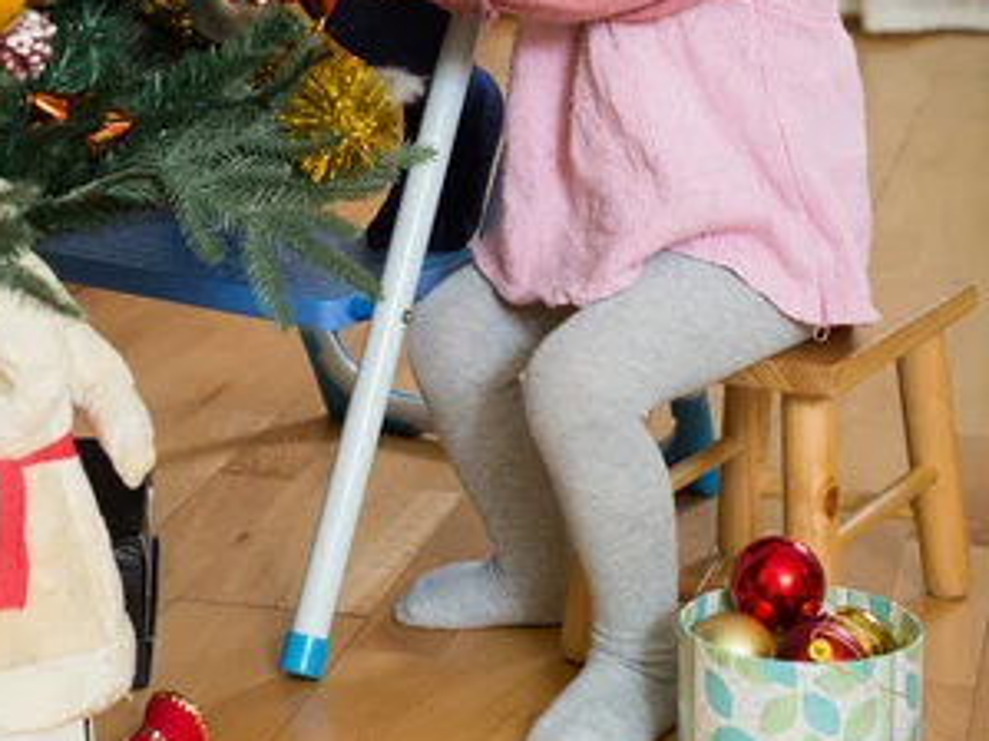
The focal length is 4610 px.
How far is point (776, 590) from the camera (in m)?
3.107
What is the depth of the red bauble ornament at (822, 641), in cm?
307.3
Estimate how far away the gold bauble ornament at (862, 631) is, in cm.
311.5
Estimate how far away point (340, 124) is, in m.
3.273
